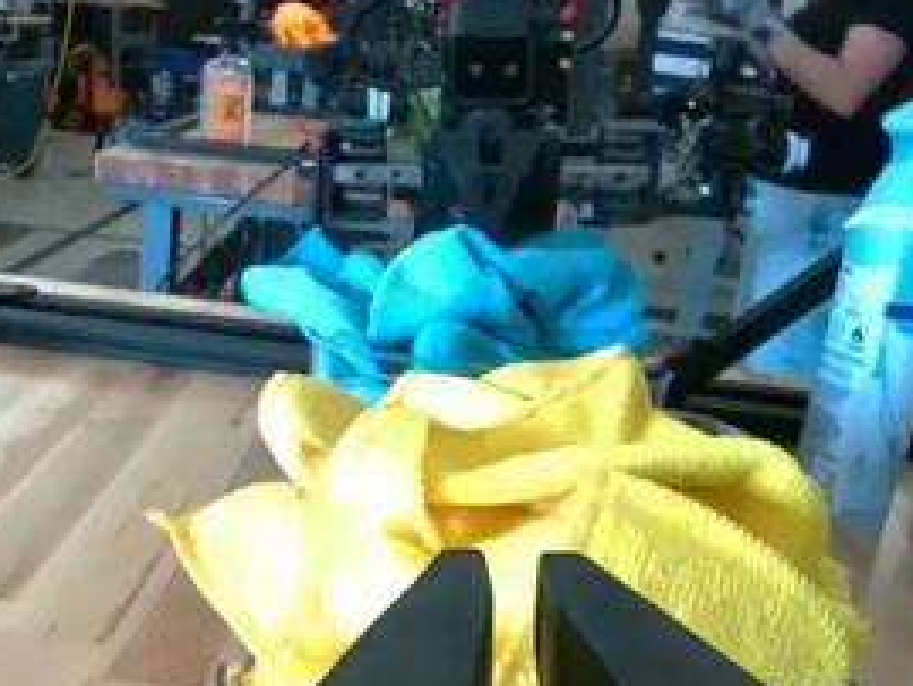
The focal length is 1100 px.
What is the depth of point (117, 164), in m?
1.89
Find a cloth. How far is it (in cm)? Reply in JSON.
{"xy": [524, 463], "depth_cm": 28.3}
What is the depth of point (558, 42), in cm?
57.1
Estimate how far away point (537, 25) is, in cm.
56.6
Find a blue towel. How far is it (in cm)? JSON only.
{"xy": [470, 307], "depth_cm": 51.5}
